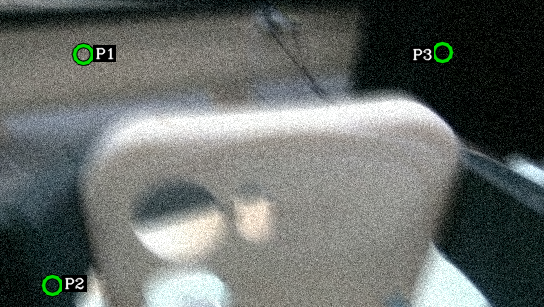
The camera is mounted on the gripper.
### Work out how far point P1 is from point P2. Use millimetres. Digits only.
1553

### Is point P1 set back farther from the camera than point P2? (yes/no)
yes

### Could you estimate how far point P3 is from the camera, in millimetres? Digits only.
1357

